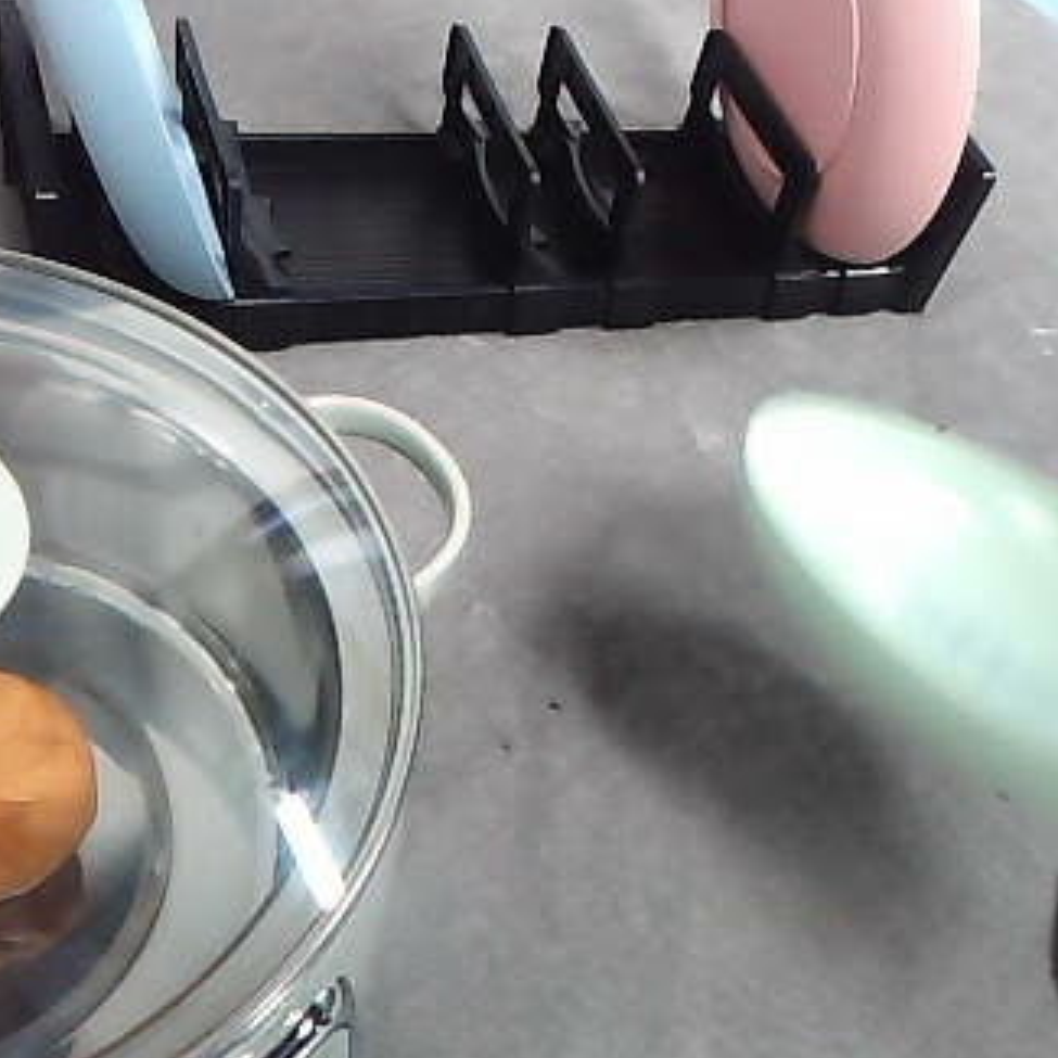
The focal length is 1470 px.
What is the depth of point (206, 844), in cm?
41.9
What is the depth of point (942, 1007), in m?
0.474
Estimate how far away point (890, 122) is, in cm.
58.3
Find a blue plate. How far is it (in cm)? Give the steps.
Pixel: (92, 27)
Endpoints: (51, 59), (149, 25)
Size in the image = √((149 - 51)² + (59 - 25)²) = 104 px
Actual size ≈ 3.4 cm
Depth = focal length · actual size / size in the image = 1470 · 3.4 / 104 = 48.1 cm
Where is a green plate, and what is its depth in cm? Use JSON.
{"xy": [1043, 646], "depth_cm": 43.7}
